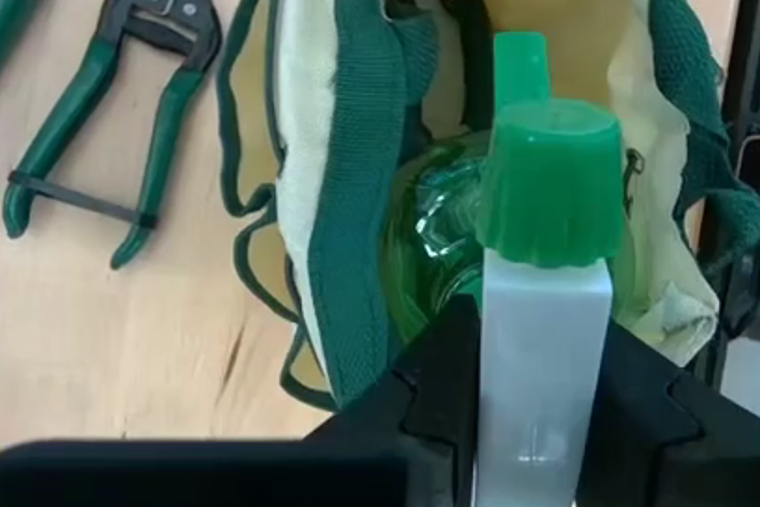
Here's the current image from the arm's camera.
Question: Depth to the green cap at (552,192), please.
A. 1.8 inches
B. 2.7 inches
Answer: B. 2.7 inches

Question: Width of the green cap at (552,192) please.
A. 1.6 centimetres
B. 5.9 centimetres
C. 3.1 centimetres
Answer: A. 1.6 centimetres

